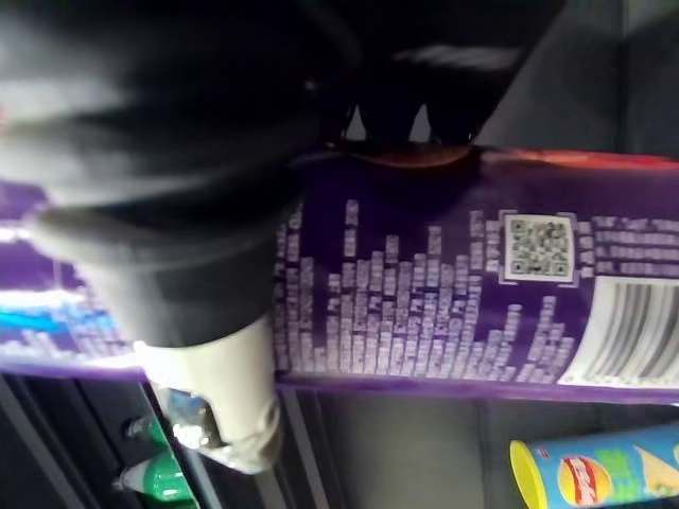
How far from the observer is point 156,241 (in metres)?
0.047

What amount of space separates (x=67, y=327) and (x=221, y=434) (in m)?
0.045

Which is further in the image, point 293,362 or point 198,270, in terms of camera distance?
point 293,362

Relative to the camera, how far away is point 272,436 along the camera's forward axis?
77mm

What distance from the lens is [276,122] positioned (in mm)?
52

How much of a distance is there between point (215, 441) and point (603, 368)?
93mm

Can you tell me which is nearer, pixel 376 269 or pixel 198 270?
pixel 198 270

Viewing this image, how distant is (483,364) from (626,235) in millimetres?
44

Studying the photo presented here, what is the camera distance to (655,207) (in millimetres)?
74

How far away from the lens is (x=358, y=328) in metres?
0.075

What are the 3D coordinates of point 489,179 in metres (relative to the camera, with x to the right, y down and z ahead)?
(0.038, -0.021, 0.076)

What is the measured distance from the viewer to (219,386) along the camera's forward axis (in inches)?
2.51

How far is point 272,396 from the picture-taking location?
7.5 centimetres

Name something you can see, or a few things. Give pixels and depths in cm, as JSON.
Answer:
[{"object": "can", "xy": [476, 318], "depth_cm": 7.3}]

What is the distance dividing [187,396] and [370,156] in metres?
0.068

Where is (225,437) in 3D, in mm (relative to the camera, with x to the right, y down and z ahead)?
(-23, 38, 70)

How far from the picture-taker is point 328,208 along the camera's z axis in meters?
0.073
